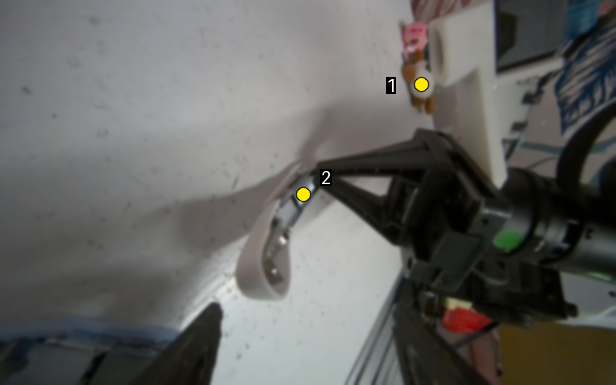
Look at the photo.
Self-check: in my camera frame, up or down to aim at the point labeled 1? Up, as the camera sees it.
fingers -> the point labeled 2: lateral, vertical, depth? Move 0.0 inches left, 0.3 inches up and 3.4 inches forward.
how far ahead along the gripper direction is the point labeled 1 The point labeled 1: 13.7 inches.
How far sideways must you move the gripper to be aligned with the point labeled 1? It comes to 8.0 inches right.
